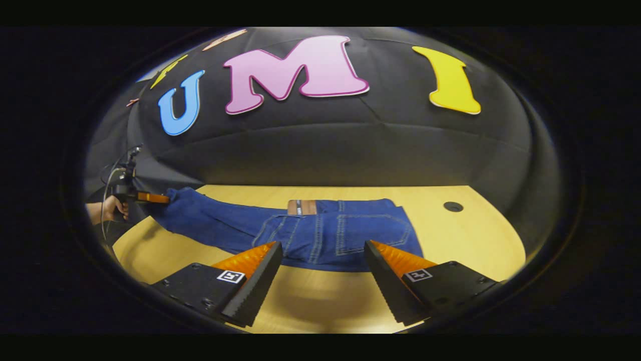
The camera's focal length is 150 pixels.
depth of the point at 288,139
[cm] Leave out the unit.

36.5

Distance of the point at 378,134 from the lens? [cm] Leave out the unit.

31.3

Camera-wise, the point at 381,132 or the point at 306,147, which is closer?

point at 381,132

